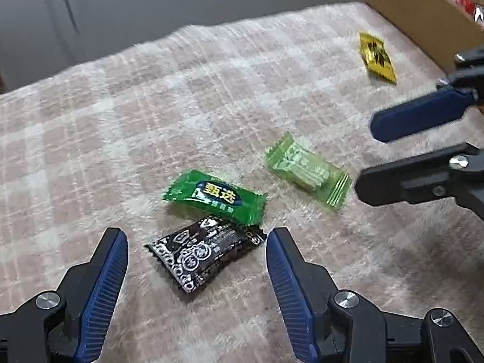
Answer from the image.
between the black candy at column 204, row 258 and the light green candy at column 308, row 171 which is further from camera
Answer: light green candy
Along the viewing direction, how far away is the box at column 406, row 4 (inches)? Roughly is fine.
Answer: 9
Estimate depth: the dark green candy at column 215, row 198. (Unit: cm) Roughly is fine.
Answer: 15
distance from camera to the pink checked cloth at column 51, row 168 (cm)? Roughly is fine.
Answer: 17
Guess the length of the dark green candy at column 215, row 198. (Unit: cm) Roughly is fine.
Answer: 5
